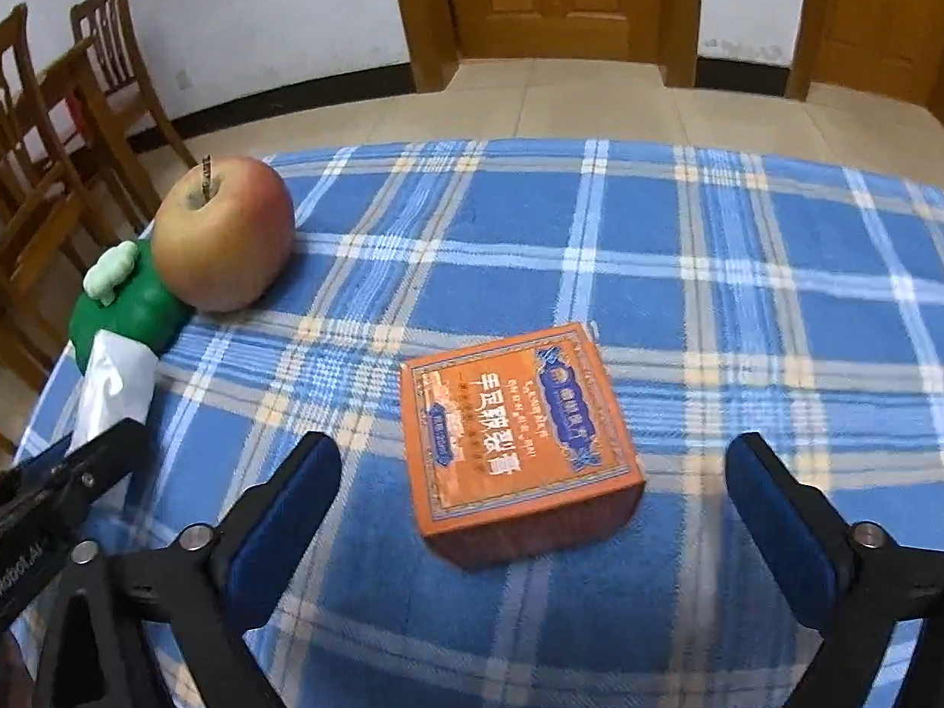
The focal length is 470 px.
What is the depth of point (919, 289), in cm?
16.3
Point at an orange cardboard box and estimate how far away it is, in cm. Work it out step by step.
Pixel: (520, 439)
Edges: (408, 471), (626, 423)
Apparent size = sqrt((626 - 408)^2 + (471 - 423)^2) = 223 px
Actual size: about 4.6 cm
Distance from the camera = focal length * actual size / apparent size = 470 * 4.6 / 223 = 9.7 cm
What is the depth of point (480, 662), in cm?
9.6
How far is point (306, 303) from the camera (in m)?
0.182
